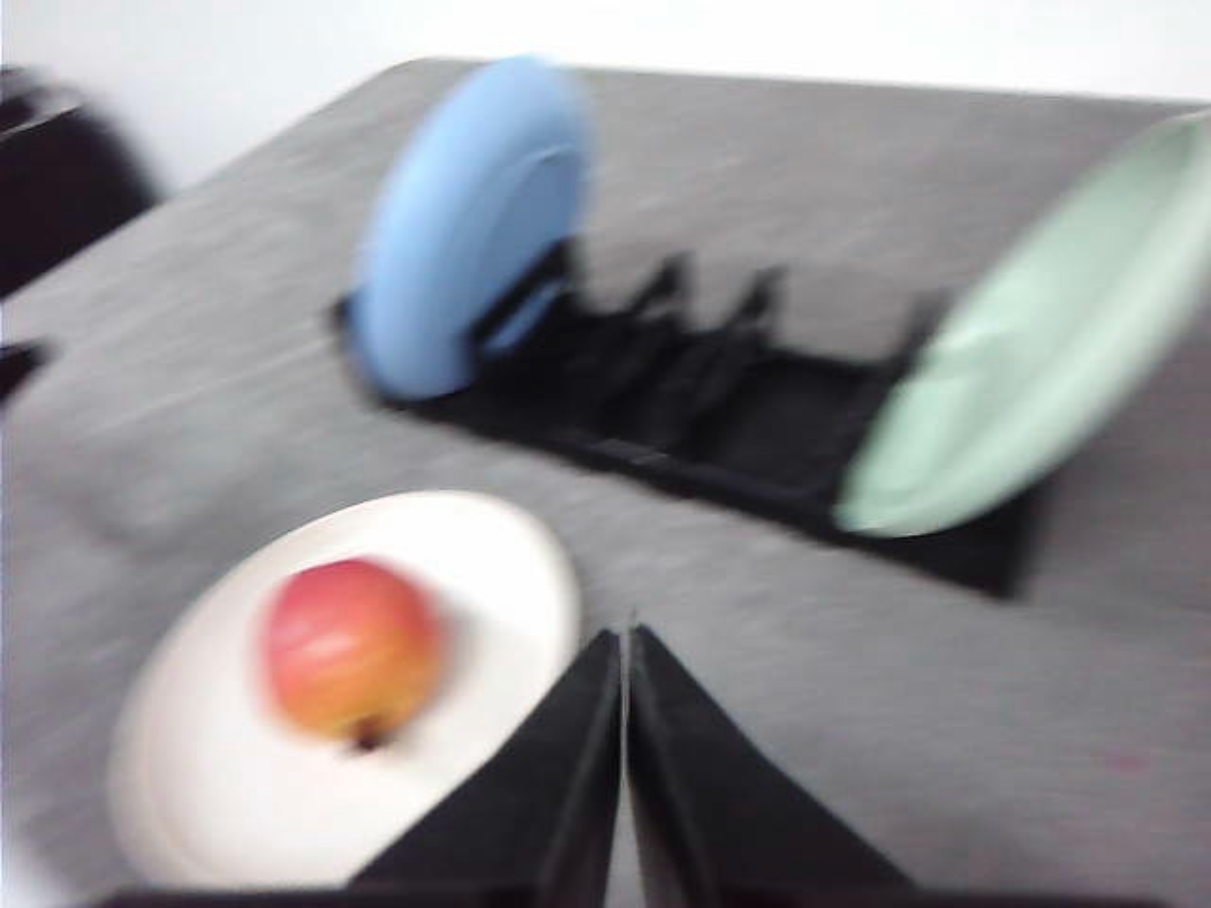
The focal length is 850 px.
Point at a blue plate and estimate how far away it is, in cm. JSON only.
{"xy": [485, 188], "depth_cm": 42.2}
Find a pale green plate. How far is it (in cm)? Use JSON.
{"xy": [1107, 254], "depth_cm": 37.3}
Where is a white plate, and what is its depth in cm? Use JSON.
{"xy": [224, 799], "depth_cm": 36.8}
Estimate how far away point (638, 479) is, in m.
0.467
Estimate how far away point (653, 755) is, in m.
0.089
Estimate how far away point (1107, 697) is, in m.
0.339
